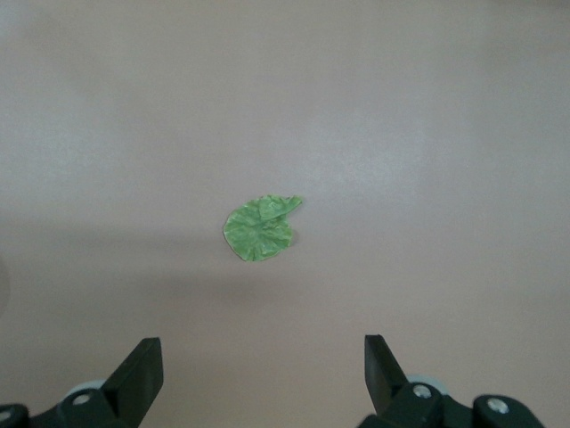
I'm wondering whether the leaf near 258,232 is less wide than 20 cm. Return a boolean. true
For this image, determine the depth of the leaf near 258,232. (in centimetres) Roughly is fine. 60
